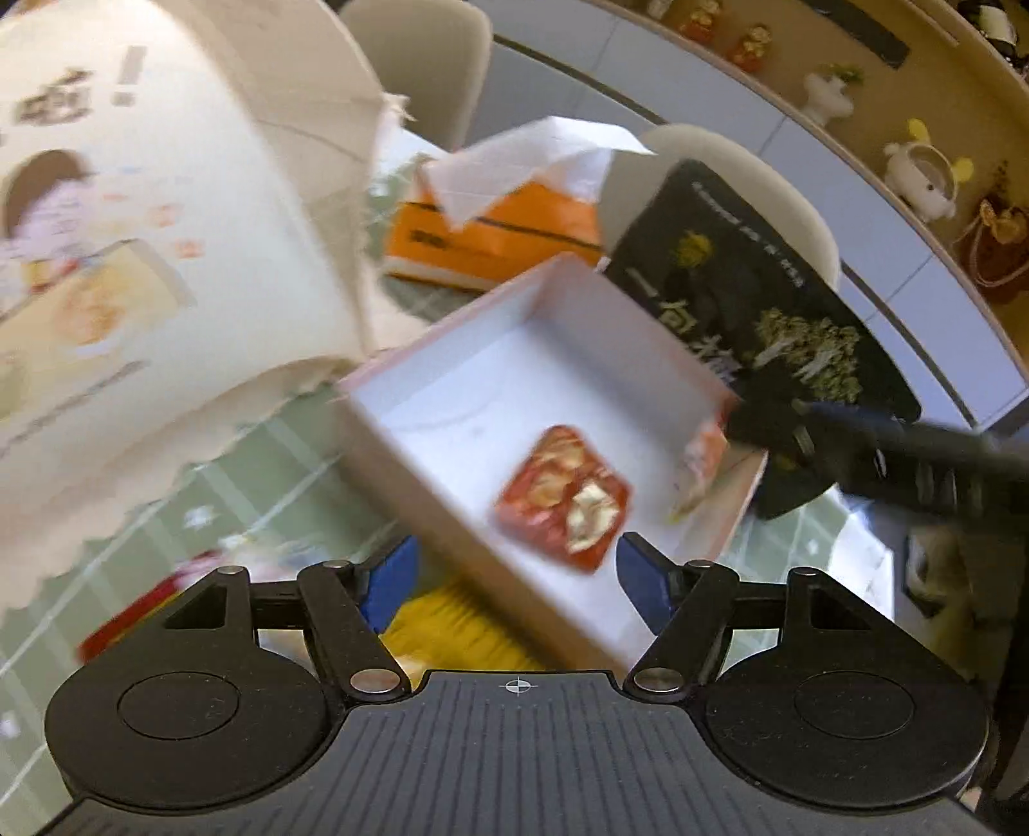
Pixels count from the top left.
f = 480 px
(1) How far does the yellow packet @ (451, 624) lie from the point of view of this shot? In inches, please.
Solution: Approximately 8.1 in.
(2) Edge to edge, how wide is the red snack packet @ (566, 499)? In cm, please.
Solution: It's about 7.1 cm across.
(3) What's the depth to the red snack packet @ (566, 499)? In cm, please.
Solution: Roughly 26.8 cm.
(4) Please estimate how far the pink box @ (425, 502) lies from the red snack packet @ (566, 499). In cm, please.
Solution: They're about 8.7 cm apart.
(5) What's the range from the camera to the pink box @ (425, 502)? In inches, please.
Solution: Roughly 8.6 in from the viewpoint.
